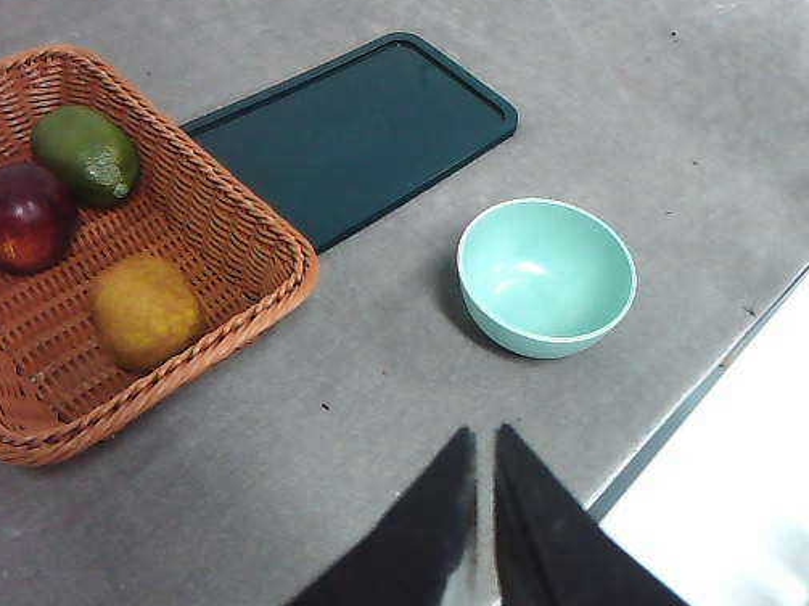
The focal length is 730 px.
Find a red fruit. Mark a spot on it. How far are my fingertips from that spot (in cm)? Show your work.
Where the fingertips would meet: pixel (492, 447), depth: about 12.3 cm
Red fruit: pixel (21, 216), depth: about 43.3 cm
Forward = object depth - fingertip depth = 43.3 - 12.3 = 31.0 cm
Right of the fingertips: about -27.6 cm
Down from the fingertips: about -6.3 cm
Straight-line distance = sqrt(forward^2 + right^2 + down^2) = sqrt(31.0^2 + (-27.6)^2 + (-6.3)^2) = 42.0 cm
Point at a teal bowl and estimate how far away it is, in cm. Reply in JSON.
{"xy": [547, 272], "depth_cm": 53.1}
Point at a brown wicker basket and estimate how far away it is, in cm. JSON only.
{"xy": [44, 393], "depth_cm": 42.2}
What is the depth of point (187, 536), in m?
0.39
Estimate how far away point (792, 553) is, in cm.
43.9
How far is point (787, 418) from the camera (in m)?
0.50
